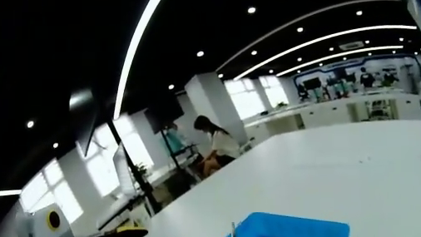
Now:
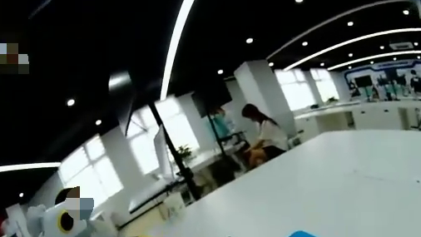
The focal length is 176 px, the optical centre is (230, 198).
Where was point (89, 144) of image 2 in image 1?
[47, 169]
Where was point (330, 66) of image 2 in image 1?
[279, 72]
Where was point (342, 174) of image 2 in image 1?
[290, 167]
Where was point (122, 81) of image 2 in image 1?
[84, 98]
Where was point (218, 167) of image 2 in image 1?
[173, 182]
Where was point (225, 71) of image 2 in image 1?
[175, 85]
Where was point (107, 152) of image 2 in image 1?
[65, 176]
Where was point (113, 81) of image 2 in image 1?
[74, 99]
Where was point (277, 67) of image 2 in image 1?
[226, 78]
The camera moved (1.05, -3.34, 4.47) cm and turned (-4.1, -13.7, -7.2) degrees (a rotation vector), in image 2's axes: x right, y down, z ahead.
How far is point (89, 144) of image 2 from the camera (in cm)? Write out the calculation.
Match in image 1: (47, 169)
Lens distortion: too large to triangulate
Estimated depth: about 317.8 cm
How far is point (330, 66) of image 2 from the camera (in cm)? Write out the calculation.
Match in image 1: (279, 72)
Lens distortion: too large to triangulate
Estimated depth: about 432.2 cm
